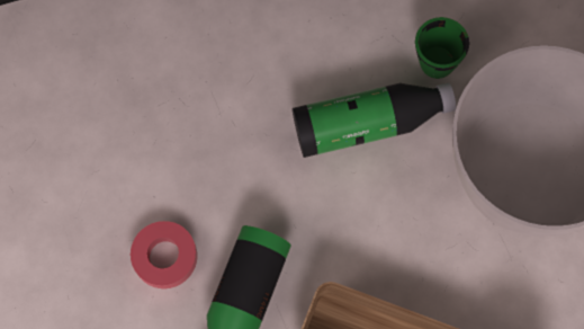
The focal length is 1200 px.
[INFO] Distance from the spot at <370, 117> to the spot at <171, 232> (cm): 23
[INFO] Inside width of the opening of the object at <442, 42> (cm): 5
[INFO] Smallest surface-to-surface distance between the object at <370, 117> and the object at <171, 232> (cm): 14
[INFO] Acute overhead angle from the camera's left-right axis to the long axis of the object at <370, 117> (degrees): 13
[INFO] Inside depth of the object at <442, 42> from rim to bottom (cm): 5
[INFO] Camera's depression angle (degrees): 74
